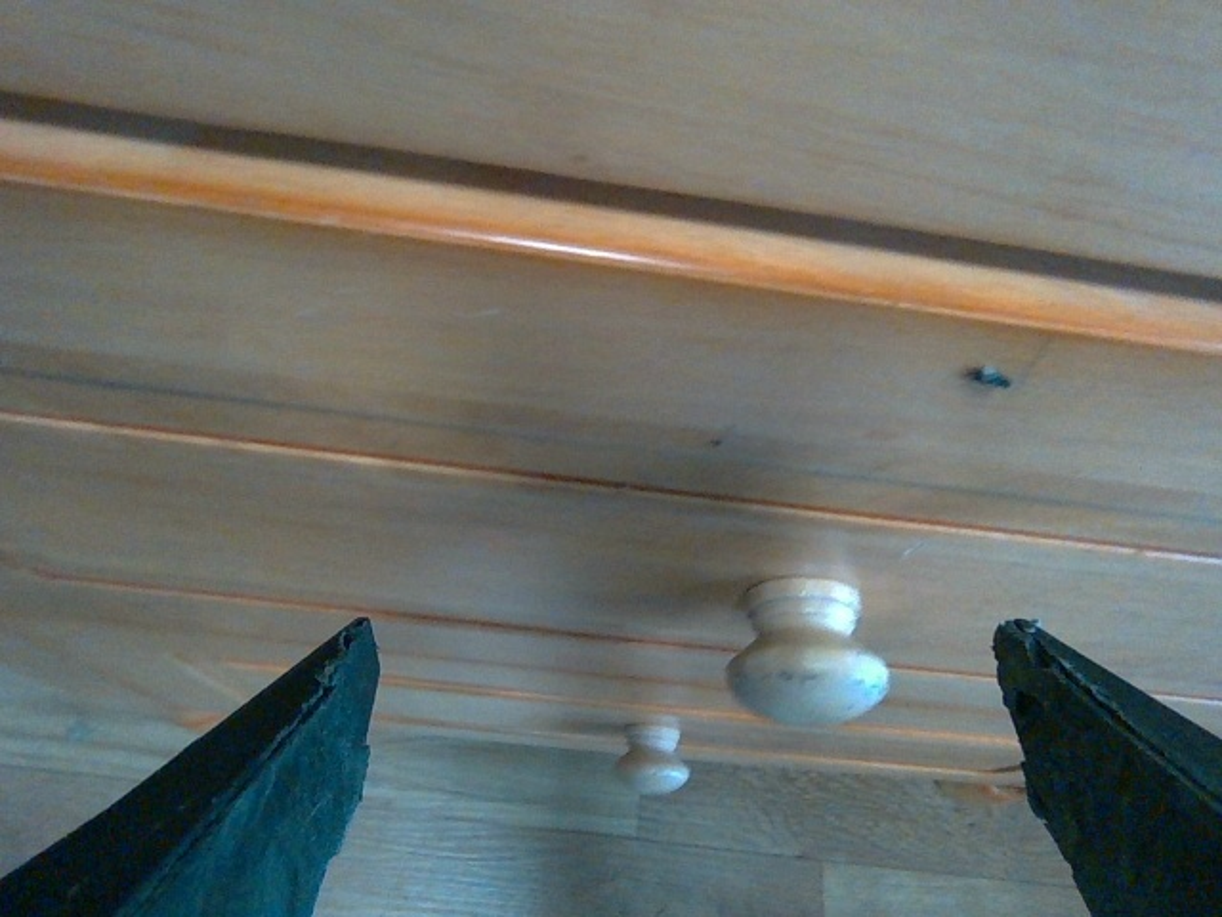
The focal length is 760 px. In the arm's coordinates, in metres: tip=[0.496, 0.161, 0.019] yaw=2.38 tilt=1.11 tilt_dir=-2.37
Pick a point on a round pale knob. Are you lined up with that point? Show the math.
Round pale knob: at (806, 652)
Where the gripper would land if it went straight down: (567, 884)
Error right in the image ≈ 0.022 m
Error up in the image ≈ 0.003 m
Image right, in the arm's axes = (cos(yaw), sin(yaw)) = (cos(2.38), sin(2.38)) = (-0.724, 0.690)
Image up, in the arm's axes = (-sin(yaw), cos(yaw)) = (-0.690, -0.724)
Move = error right × image right + error up × image up = 0.022 × (-0.724, 0.690) + 0.003 × (-0.690, -0.724) = (-0.018, 0.013) m
New position = tip + move = (0.496, 0.161) + (-0.018, 0.013) = (0.478, 0.174) m
Distance to move = √((-0.018)² + 0.013²) = 0.022 m
Lined up (within 0.02 m)? 0.022 ≥ 0.02, so no
